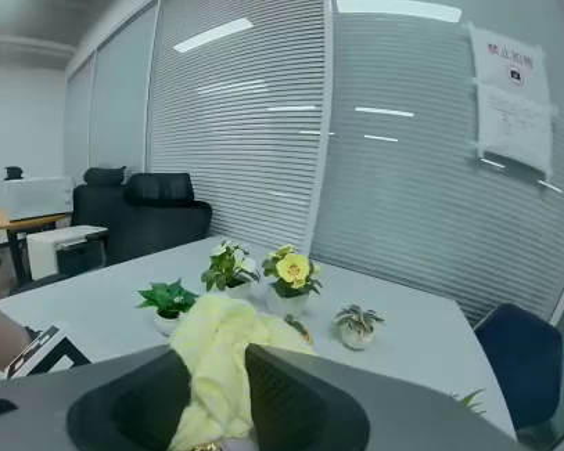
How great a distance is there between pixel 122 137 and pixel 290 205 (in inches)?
56.40

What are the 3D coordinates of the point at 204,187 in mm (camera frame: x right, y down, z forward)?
(-392, -204, 1019)

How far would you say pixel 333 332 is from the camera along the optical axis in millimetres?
419

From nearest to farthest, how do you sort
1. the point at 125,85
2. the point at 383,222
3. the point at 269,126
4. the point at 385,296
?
the point at 385,296
the point at 383,222
the point at 269,126
the point at 125,85

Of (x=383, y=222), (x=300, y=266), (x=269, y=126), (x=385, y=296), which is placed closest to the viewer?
(x=300, y=266)

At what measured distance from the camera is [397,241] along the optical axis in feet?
2.447

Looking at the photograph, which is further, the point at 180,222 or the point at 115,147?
the point at 115,147

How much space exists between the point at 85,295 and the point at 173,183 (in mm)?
704

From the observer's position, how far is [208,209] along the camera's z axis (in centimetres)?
94.5

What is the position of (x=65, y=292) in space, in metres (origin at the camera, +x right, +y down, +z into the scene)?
(-0.497, 0.157, 0.302)

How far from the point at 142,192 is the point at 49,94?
3091 millimetres

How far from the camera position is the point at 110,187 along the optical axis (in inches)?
41.89

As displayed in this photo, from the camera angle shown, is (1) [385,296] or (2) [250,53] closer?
(1) [385,296]

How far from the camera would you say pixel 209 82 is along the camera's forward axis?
0.914 meters

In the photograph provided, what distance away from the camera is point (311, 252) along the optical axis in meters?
0.867

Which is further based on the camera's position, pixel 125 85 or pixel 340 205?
pixel 125 85

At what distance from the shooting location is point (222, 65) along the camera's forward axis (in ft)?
2.870

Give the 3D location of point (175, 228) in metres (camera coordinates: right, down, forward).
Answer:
(-0.489, 0.011, 0.878)

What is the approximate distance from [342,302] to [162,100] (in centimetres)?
140.5

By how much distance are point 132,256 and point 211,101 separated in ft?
2.920

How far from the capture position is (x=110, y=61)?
122.2 centimetres

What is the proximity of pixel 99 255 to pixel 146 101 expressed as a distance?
1044 millimetres

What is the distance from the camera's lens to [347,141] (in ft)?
2.502
